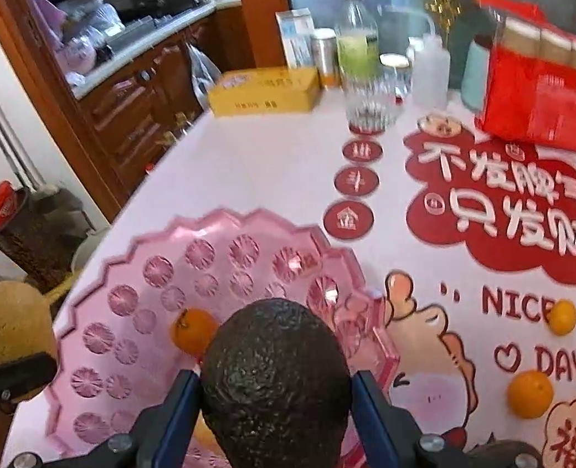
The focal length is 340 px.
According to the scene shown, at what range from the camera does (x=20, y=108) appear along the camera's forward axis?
0.880 m

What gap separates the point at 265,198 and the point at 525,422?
0.366 meters

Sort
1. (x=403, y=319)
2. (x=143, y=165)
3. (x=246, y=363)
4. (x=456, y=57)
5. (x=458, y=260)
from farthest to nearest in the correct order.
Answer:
(x=143, y=165) > (x=456, y=57) > (x=458, y=260) > (x=403, y=319) > (x=246, y=363)

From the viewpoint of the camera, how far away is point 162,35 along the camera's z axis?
138.0 centimetres

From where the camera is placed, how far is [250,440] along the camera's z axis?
0.092 metres

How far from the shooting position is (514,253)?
311mm

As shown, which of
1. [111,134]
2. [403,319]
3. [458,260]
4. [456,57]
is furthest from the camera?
[111,134]

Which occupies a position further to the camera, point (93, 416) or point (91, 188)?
point (91, 188)

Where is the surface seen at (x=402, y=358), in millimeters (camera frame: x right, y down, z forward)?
(98, 101, 258)

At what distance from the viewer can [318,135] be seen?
492 mm

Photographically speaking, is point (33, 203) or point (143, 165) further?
point (143, 165)

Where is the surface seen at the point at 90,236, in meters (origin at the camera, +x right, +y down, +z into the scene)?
(-0.848, -0.016, 1.284)

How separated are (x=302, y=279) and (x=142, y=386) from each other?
170 mm

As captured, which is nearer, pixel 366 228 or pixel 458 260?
pixel 458 260

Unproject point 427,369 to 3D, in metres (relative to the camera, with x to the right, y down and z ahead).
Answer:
(0.117, 0.108, 0.248)

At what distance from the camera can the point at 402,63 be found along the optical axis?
0.519 meters

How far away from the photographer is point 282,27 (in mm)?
565

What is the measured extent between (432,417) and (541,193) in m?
0.343

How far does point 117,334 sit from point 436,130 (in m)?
0.505

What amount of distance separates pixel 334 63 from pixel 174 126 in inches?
48.55

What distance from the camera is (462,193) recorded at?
377 mm

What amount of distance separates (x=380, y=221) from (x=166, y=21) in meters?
1.828

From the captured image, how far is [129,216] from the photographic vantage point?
0.435 metres
